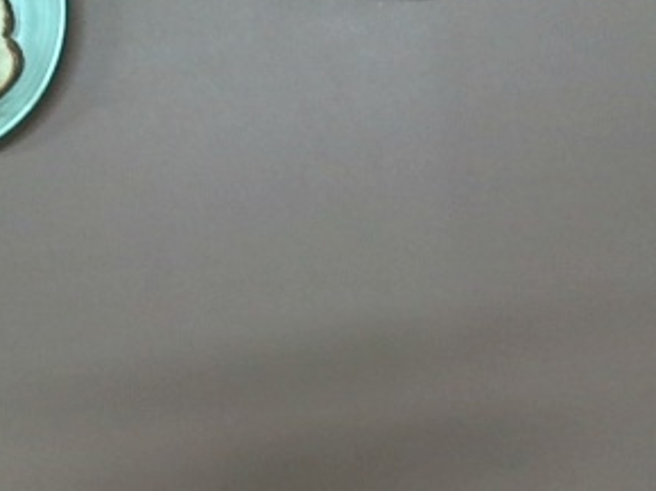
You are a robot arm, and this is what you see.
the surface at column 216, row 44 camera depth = 0.598 metres.
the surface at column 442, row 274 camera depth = 0.613 metres.
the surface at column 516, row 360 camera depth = 0.619 metres.
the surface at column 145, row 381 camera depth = 0.620 metres.
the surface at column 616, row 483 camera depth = 0.628 metres.
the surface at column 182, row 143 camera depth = 0.604 metres.
